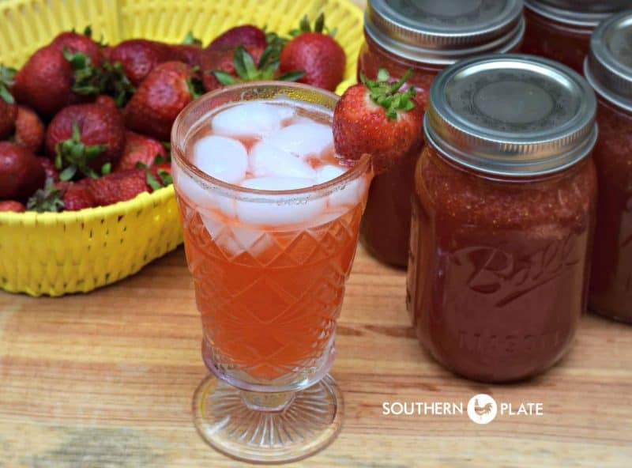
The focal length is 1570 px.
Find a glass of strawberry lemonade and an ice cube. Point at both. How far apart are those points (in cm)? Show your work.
Glass of strawberry lemonade: pixel (266, 262), depth ≈ 63.6 cm
Ice cube: pixel (281, 207), depth ≈ 61.7 cm
Offset in the image plane ≈ 2.3 cm
Depth offset = 63.6 − 61.7 = 1.9 cm
Total distance = √(offset in the image plane² + depth offset²) = √(2.3² + 1.9²) = 3.0 cm
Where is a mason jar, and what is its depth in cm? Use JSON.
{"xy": [502, 216], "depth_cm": 67.1}
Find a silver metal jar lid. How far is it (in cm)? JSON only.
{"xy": [511, 115], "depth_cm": 67.6}
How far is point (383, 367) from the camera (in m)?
0.74
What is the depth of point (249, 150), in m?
0.66
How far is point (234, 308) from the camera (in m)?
0.66
